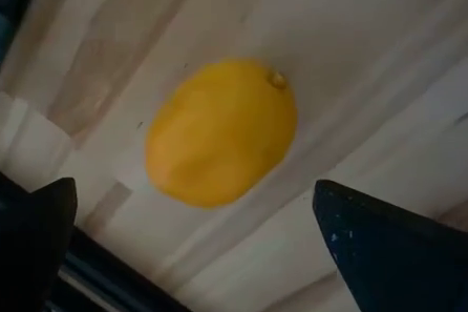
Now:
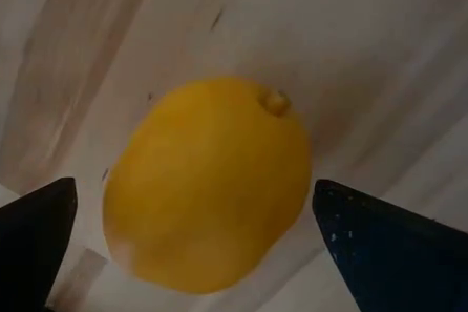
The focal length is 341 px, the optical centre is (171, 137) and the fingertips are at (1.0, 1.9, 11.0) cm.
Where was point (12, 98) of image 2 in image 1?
[74, 58]
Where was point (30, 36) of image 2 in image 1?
[97, 12]
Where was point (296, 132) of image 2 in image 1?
[290, 101]
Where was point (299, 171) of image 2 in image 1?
[289, 127]
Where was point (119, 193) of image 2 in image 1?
[158, 134]
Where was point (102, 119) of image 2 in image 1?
[144, 80]
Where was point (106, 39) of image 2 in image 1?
[157, 21]
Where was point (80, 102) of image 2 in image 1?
[129, 65]
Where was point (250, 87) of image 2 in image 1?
[260, 69]
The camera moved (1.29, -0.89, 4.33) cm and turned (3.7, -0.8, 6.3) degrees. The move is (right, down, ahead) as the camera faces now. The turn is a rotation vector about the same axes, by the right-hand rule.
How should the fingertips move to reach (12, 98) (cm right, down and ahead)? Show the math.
Same point in image 1: (74, 58)
Lens distortion: small
Corrected for the turn = (74, 58) rotated by (-3.7, 0.8, -6.3) degrees = (73, 92)
Disparity in x = 73 - 12 = 61 px
Pixels from centre = 73 - 171 = -98 px
Depth = (focal length * move right - pixels from centre * move ahead) / disparity = (341 * 1.29 - (-98) * 4.33) / 61 = (439.89 - (-424.34)) / 61 = 864.23 / 61 = 14.2 cm
Right of the camera = (x - centre x) * depth / focal length = (12 - 171) * 14.2 / 341 = -6.6 cm
Down from the camera = (y - centre y) * depth / focal length = (98 - 137) * 14.2 / 341 = -1.6 cm
Offset = (right, down, depth) - fingertips = (-6.6, -1.6, 14.2) - (1.0, 1.9, 11.0) = (-7.6, -3.5, 3.2) cm
Between the fingers? no
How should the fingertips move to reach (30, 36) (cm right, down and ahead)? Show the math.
Same point in image 1: (97, 12)
Lens distortion: small
Corrected for the turn = (97, 12) rotated by (-3.7, 0.8, -6.3) degrees = (92, 45)
Disparity in x = 92 - 30 = 62 px
Pixels from centre = 92 - 171 = -79 px
Depth = (focal length * move right - pixels from centre * move ahead) / disparity = (341 * 1.29 - (-79) * 4.33) / 62 = (439.89 - (-342.07)) / 62 = 781.96 / 62 = 12.6 cm
Right of the camera = (x - centre x) * depth / focal length = (30 - 171) * 12.6 / 341 = -5.2 cm
Down from the camera = (y - centre y) * depth / focal length = (36 - 137) * 12.6 / 341 = -3.7 cm
Offset = (right, down, depth) - fingertips = (-5.2, -3.7, 12.6) - (1.0, 1.9, 11.0) = (-6.2, -5.6, 1.6) cm
Between the fingers? no
